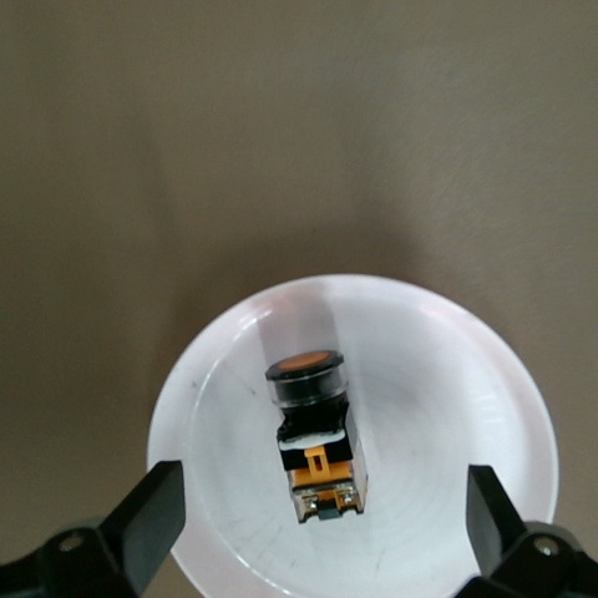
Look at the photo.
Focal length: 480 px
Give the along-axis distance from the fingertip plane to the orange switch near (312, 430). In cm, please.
2.1
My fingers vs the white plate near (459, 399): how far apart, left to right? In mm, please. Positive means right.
55
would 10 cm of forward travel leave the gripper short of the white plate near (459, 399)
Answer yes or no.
No.
